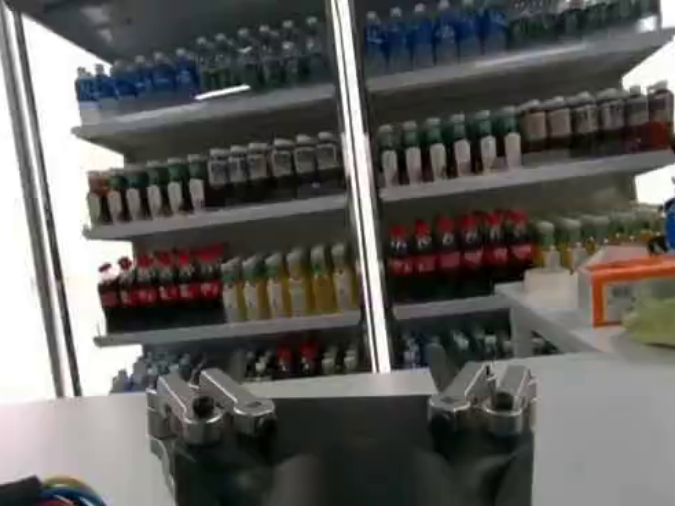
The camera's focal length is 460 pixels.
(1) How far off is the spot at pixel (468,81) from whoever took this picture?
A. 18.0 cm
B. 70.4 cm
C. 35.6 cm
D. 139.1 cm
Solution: D. 139.1 cm
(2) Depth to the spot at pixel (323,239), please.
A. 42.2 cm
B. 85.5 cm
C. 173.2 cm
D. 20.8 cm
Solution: C. 173.2 cm
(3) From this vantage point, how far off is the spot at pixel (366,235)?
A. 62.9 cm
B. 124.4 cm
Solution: B. 124.4 cm
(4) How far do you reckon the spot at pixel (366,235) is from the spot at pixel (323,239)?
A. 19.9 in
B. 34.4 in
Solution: A. 19.9 in
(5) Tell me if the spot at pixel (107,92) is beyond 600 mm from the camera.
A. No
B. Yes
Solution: B. Yes
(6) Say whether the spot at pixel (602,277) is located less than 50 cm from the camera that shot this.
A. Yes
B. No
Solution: B. No
